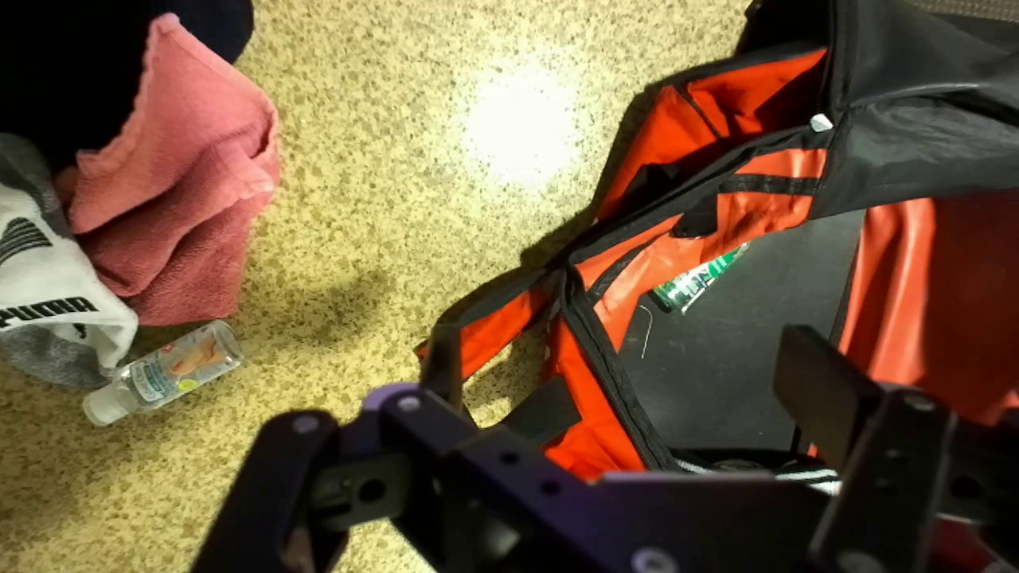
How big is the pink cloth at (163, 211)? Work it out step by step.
Real span ≈ 16.8 cm
Opposite edges: (132, 307), (216, 55)
Apparent span = sqrt((216 - 132)^2 + (307 - 55)^2) = 266 px
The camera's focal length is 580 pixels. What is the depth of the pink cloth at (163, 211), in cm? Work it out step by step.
Depth = focal length * real span / apparent span = 580 * 16.8 / 266 = 36.6 cm
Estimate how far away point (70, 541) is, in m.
0.417
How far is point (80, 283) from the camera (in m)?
0.331
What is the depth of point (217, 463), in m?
0.432
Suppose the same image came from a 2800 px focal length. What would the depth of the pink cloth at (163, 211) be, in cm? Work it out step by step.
Depth = focal length * real span / apparent span = 2800 * 16.8 / 266 = 176.8 cm
